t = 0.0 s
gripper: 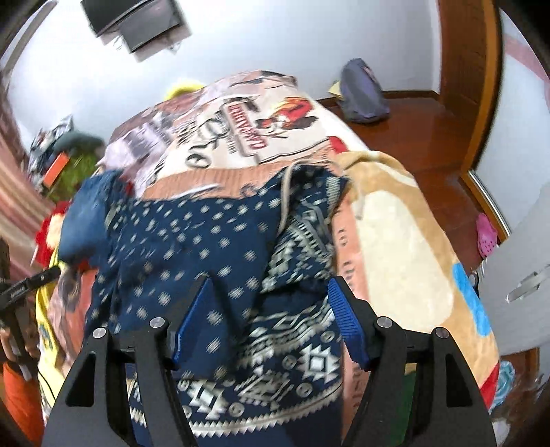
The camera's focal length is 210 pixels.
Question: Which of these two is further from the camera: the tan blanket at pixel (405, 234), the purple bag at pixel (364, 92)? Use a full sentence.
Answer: Of the two, the tan blanket at pixel (405, 234) and the purple bag at pixel (364, 92), the farther is the purple bag.

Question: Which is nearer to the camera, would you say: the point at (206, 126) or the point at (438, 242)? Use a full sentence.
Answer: Of the point at (206, 126) and the point at (438, 242), the camera is closer to the point at (438, 242).

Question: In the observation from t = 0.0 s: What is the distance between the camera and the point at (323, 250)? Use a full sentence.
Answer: The point at (323, 250) lies at roughly 8.3 inches from the camera.

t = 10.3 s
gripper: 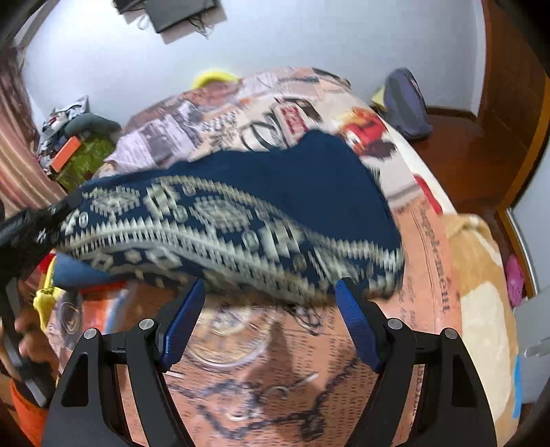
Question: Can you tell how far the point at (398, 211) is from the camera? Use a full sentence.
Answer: From where the picture was taken, the point at (398, 211) is about 9.2 inches away.

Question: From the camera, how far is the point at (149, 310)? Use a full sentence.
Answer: The distance from the camera to the point at (149, 310) is 8.7 inches.

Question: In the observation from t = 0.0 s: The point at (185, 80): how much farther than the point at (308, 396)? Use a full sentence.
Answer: Compared with the point at (308, 396), the point at (185, 80) is farther from the lens by 36.8 inches.

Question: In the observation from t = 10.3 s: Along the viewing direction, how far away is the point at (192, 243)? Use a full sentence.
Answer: The z-distance from the camera to the point at (192, 243) is 6.2 inches.

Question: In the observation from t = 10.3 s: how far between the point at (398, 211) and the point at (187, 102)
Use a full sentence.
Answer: The distance from the point at (398, 211) to the point at (187, 102) is 23.8 inches.

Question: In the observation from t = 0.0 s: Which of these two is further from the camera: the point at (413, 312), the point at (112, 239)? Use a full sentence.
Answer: When the point at (413, 312) and the point at (112, 239) are compared by camera distance, the farther is the point at (112, 239).

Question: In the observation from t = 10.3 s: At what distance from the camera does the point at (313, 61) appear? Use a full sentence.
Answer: From the lens, the point at (313, 61) is about 36.9 inches away.

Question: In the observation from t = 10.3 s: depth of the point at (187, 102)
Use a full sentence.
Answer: Relative to the camera, the point at (187, 102) sits at a depth of 20.6 inches.

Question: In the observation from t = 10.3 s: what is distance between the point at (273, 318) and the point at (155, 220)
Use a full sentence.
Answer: The estimated distance from the point at (155, 220) to the point at (273, 318) is 5.4 inches.

